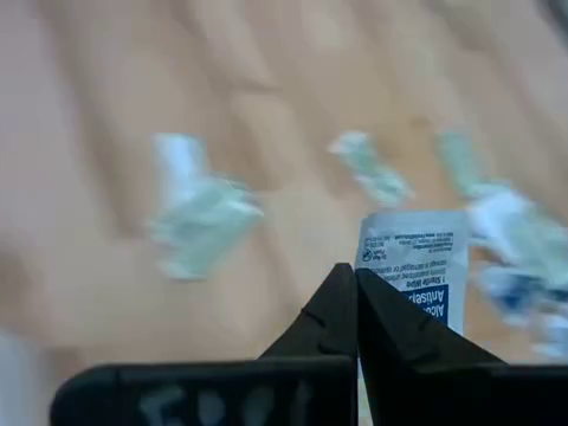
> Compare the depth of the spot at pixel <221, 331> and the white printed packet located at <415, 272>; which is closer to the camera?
white printed packet located at <415, 272>
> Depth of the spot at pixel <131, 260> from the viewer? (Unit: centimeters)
22.9
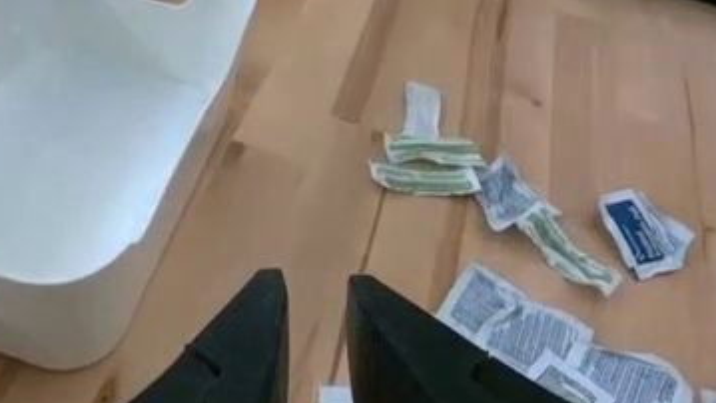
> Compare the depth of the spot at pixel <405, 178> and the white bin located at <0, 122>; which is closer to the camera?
white bin located at <0, 122>
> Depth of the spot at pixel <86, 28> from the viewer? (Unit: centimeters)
35.0
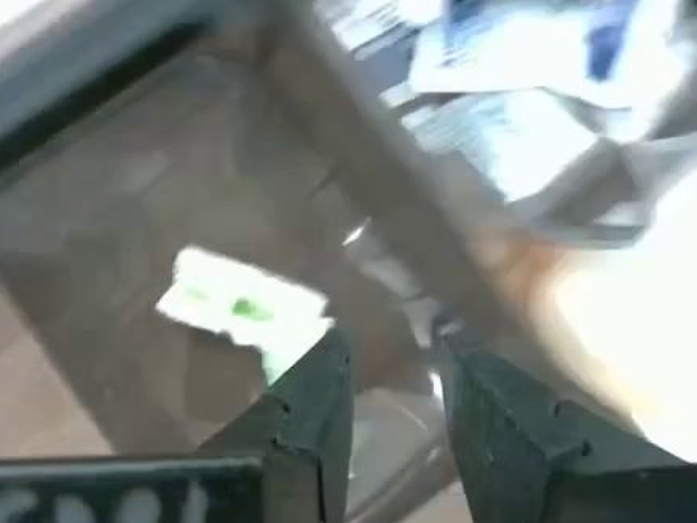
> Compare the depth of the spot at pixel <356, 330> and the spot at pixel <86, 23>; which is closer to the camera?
spot at pixel <86, 23>
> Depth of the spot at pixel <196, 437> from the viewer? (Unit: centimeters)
17.8
